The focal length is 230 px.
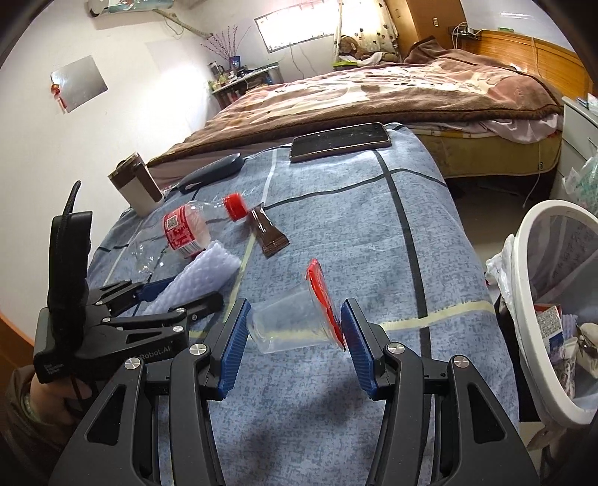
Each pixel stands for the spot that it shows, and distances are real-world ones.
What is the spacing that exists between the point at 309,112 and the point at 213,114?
1924 mm

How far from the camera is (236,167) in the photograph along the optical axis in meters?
0.382

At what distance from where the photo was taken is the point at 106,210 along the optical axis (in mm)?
1069

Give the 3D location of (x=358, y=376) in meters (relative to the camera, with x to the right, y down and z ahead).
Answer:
(0.026, 0.051, 0.079)

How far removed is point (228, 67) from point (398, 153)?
289.4cm

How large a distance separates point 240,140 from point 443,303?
2.326ft

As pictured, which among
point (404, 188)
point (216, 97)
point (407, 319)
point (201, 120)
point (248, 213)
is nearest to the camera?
point (407, 319)

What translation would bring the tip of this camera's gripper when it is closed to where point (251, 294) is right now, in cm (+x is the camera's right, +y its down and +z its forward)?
(-3.8, 0.4, 6.9)

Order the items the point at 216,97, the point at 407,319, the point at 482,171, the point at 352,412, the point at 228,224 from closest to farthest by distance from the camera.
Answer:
the point at 352,412, the point at 407,319, the point at 228,224, the point at 482,171, the point at 216,97

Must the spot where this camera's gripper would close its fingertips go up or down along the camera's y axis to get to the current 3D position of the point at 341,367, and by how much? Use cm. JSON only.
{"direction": "down", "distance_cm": 3.9}

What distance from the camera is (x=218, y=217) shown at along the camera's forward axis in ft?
0.988

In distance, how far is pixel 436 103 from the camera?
51.8cm

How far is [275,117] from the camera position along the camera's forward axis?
79.0 centimetres

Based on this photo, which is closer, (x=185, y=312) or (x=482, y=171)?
(x=185, y=312)

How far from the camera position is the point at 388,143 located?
0.291 metres

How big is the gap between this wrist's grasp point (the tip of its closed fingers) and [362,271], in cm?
7.2

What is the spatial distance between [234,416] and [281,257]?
0.467 feet

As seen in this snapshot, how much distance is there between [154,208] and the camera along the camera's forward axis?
1.399 ft

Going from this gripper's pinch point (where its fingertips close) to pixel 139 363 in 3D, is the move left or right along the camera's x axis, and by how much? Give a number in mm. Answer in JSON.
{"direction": "left", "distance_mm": 57}

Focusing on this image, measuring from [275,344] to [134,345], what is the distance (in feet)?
0.285

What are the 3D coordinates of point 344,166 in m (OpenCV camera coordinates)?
(0.066, -0.105, 0.281)

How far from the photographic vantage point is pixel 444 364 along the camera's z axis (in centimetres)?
6.6

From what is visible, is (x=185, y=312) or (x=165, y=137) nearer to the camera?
(x=185, y=312)

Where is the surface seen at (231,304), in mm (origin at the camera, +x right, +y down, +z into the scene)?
(-54, 50, 197)

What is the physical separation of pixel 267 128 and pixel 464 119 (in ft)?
2.051

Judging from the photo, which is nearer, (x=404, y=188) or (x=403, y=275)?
(x=403, y=275)

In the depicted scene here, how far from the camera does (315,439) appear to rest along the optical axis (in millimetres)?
102
